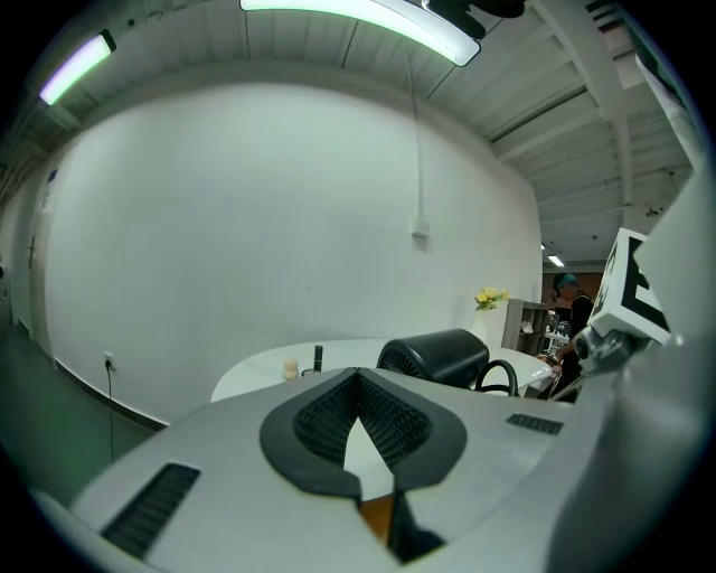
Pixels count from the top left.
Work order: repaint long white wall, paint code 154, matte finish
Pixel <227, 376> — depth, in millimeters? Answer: It's 322mm away.
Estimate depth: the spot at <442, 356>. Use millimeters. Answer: I'd estimate 127mm.
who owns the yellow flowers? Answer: Can't tell from the photo.
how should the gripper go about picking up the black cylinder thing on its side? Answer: Close the jaws slowly around its body and keep clear of the loop at the end, since it could roll.
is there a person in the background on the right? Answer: Yes, someone in dark clothes is standing back there.
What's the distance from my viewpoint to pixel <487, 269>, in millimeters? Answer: The camera is 1062mm from pixel <487, 269>.
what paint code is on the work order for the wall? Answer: The work order lists paint code 154.
